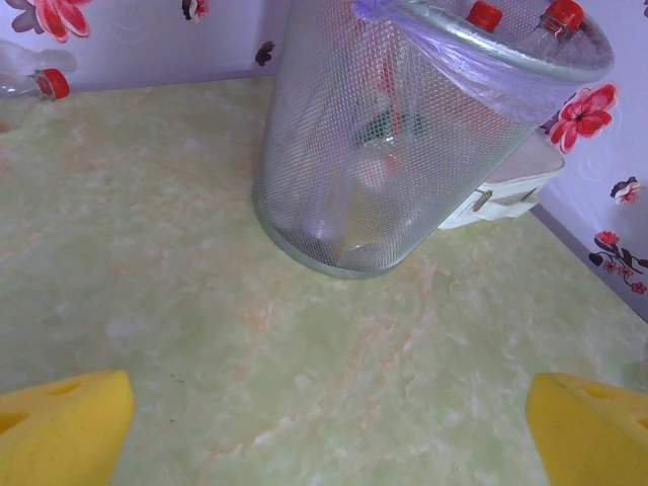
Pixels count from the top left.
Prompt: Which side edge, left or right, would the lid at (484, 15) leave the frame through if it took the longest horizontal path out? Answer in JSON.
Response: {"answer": "left"}

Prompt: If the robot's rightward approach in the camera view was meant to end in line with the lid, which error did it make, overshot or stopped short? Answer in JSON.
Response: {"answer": "stopped short"}

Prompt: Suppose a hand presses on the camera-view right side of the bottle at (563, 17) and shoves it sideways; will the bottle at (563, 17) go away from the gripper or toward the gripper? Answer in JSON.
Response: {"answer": "toward the gripper"}

